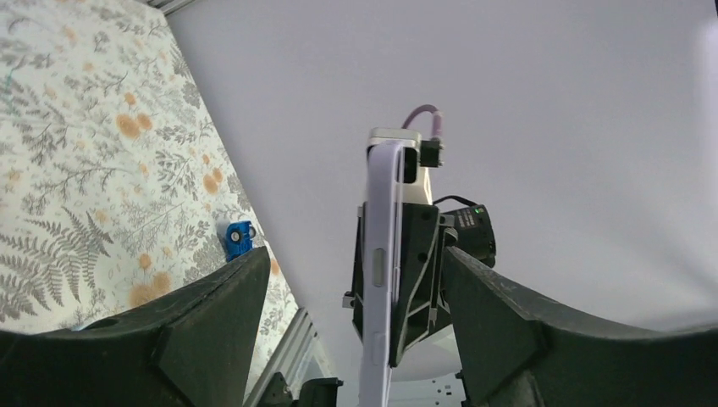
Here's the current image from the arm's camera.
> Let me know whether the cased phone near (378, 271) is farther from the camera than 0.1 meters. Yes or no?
yes
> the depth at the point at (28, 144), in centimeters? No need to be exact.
I'd say 40 centimeters.
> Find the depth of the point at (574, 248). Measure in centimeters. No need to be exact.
Its depth is about 77 centimeters.
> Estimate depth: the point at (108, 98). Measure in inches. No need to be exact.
Depth: 21 inches.
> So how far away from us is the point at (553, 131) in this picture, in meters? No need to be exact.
0.71 meters, roughly.
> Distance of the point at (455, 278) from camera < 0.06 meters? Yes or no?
no
